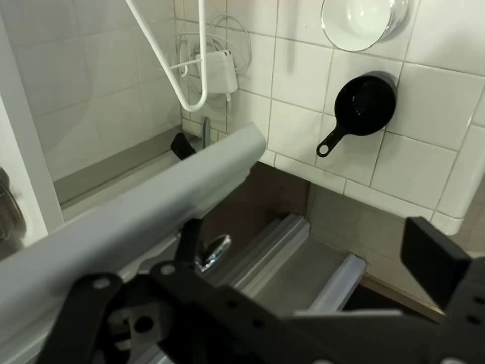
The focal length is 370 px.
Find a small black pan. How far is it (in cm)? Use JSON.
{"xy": [362, 105], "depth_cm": 60.0}
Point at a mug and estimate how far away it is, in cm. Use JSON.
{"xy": [359, 20], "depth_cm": 48.3}
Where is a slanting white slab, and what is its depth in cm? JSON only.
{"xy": [153, 208], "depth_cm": 13.5}
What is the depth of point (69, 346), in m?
0.08
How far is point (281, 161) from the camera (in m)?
0.78
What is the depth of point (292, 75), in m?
0.67
